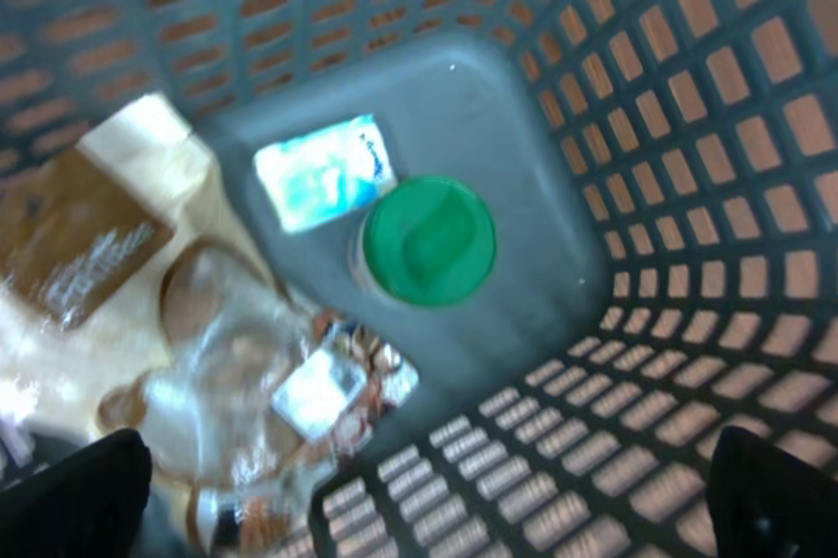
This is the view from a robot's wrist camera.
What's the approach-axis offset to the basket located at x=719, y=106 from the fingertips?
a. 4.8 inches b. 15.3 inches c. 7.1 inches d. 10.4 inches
c
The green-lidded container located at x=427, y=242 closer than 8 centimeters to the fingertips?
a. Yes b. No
b
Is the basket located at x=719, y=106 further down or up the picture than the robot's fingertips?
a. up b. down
a
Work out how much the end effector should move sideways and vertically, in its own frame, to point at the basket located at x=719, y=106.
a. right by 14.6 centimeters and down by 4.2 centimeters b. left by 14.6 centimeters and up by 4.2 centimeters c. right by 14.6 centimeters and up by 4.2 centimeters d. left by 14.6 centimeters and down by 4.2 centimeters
c
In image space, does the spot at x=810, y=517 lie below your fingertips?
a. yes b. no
a
